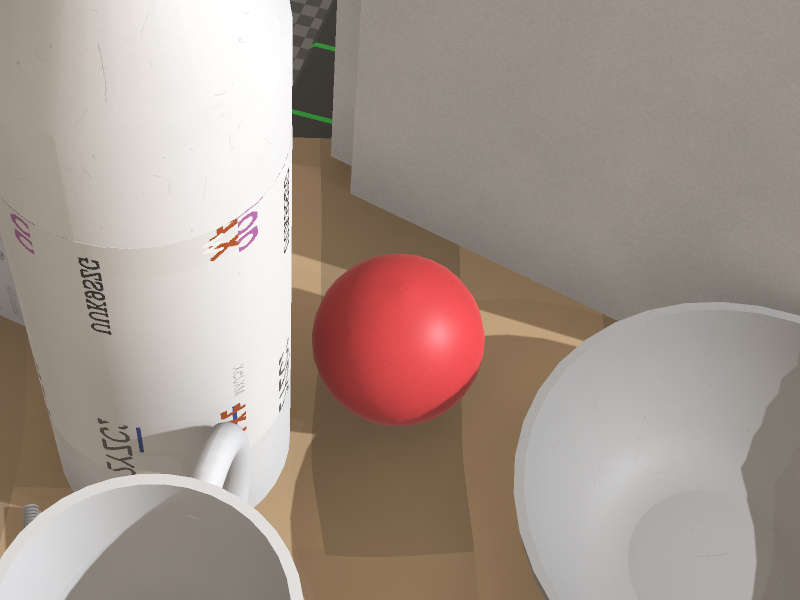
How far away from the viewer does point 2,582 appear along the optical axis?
0.33 metres

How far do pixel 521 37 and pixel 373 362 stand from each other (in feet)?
0.36

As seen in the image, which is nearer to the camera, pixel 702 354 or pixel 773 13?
pixel 773 13

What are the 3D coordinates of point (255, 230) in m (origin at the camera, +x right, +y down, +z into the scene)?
(-0.035, -0.017, 0.344)

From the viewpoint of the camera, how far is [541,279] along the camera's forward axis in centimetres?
51.4

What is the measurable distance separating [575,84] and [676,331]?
8.6 cm

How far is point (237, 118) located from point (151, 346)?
0.256 ft

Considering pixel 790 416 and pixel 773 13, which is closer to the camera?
pixel 773 13

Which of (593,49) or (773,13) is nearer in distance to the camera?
(773,13)

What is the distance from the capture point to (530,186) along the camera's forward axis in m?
0.48

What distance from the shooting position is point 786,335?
1.490 ft

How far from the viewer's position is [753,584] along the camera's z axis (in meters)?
0.45

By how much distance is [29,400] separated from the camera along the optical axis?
474mm

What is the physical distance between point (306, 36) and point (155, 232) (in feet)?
4.81

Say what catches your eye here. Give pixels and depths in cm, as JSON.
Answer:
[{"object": "mug", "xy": [157, 537], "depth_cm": 37.4}]

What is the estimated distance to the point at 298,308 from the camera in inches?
19.81

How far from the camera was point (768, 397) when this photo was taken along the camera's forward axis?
1.528 feet

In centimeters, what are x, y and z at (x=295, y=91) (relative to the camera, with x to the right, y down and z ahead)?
(-4.2, -8.4, 56.6)
